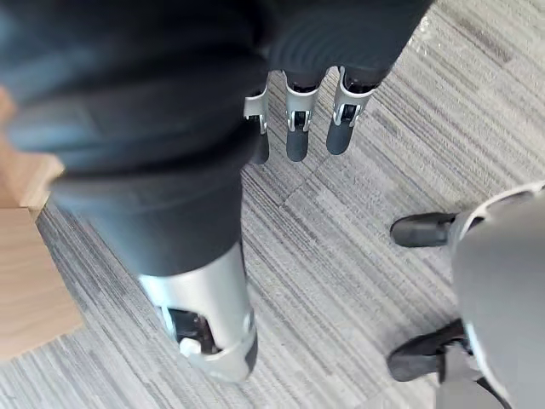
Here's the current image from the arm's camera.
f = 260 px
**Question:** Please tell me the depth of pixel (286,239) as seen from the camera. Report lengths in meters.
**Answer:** Somewhere near 0.614 meters.

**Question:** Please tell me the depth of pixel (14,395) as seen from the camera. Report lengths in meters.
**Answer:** Somewhere near 1.111 meters.

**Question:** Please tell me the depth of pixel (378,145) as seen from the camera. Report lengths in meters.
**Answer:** Somewhere near 0.535 meters.

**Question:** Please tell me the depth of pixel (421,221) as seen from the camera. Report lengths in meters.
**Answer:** Somewhere near 0.499 meters.

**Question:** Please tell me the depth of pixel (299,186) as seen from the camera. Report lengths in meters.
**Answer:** Somewhere near 0.595 meters.

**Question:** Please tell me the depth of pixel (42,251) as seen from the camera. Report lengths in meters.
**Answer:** Somewhere near 0.816 meters.

